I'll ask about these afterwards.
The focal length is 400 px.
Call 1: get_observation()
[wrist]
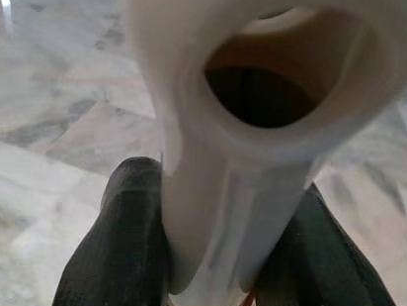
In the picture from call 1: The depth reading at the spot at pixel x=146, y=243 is 6.4 centimetres.
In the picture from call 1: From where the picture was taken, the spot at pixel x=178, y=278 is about 7.5 centimetres away.
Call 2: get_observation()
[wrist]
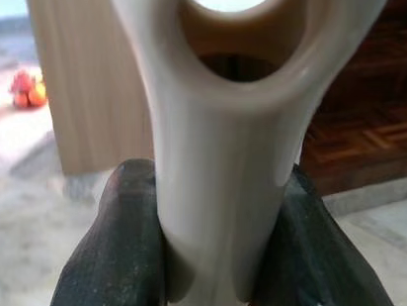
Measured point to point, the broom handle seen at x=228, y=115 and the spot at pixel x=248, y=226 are 1.8 centimetres apart.
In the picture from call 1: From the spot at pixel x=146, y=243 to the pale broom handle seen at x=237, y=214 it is 1.5 centimetres.
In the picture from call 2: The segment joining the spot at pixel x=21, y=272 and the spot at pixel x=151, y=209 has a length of 107.3 centimetres.
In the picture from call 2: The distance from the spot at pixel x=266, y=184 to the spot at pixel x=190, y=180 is 1.2 centimetres.
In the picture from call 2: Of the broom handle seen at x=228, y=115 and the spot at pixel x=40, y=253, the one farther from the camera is the spot at pixel x=40, y=253.
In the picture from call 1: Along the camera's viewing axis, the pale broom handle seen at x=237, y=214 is 6.1 centimetres out.
